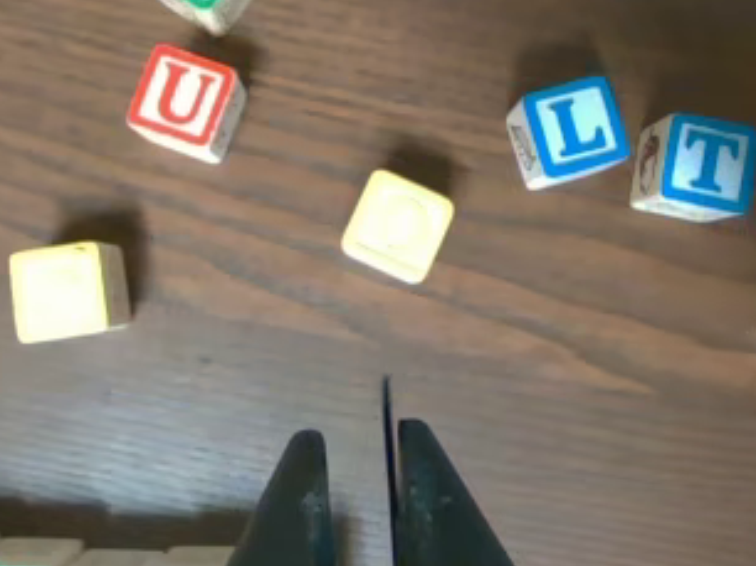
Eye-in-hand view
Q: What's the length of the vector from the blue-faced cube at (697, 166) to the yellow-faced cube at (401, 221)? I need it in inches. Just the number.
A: 4
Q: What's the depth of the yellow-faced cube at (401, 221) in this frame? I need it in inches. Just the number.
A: 10
